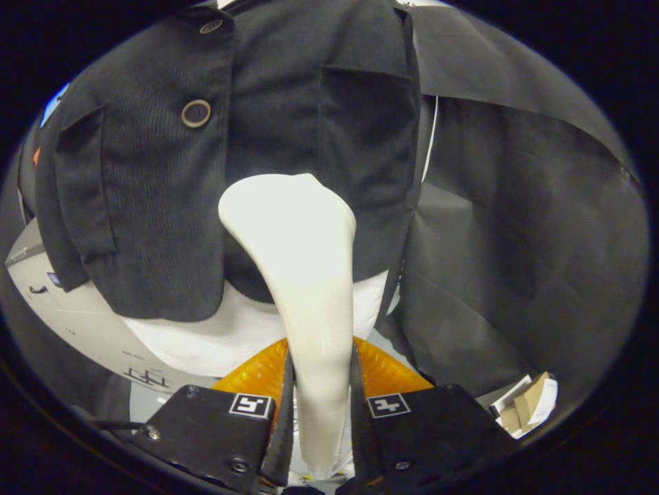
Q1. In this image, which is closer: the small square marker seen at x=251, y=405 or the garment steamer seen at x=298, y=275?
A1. the small square marker

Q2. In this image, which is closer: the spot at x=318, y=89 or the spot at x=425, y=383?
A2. the spot at x=425, y=383

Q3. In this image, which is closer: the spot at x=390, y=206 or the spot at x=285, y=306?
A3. the spot at x=285, y=306

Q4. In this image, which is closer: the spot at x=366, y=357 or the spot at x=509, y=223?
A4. the spot at x=366, y=357

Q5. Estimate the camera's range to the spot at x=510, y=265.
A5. roughly 51.8 cm

